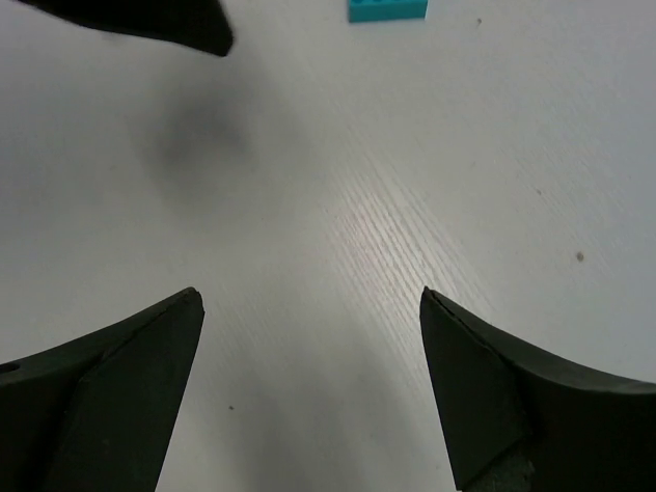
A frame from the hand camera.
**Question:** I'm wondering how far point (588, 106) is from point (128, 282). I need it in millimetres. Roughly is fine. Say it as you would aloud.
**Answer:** Three hundred eighty-seven millimetres

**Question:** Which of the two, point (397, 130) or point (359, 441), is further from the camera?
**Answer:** Point (397, 130)

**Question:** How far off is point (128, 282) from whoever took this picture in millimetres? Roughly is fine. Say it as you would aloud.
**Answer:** Three hundred twenty-two millimetres

